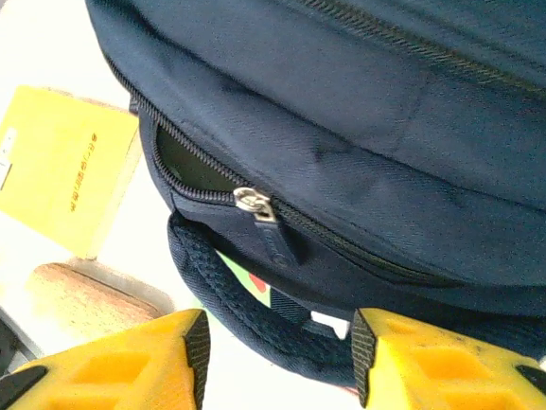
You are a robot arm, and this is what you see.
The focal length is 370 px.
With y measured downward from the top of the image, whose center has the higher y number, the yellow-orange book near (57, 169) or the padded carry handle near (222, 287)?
the padded carry handle

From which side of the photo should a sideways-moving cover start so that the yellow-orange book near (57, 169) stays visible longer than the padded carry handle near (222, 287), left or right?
right

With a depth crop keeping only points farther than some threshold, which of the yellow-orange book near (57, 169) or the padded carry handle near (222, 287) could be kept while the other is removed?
the yellow-orange book

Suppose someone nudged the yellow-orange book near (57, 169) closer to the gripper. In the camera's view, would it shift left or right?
right

